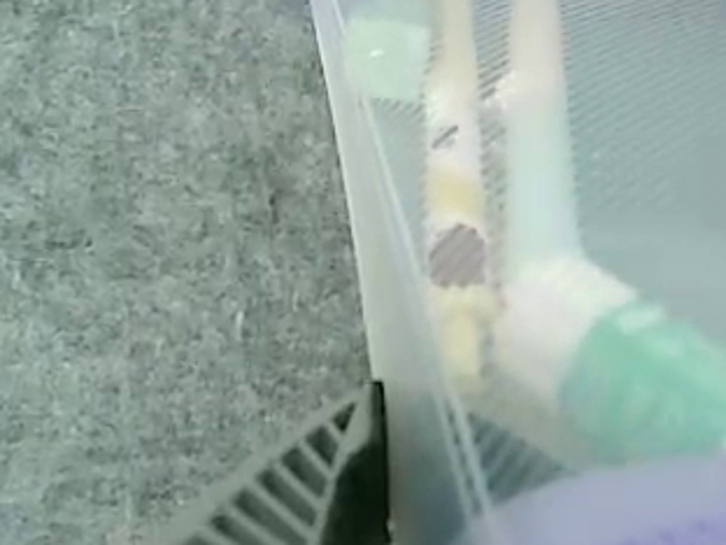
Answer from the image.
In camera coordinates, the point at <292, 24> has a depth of 10.2 in.
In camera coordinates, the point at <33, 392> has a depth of 10.2 in.
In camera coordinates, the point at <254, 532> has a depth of 4.2 in.
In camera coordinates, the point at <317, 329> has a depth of 10.5 in.
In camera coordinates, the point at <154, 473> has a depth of 10.4 in.
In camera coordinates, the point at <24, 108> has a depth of 10.0 in.
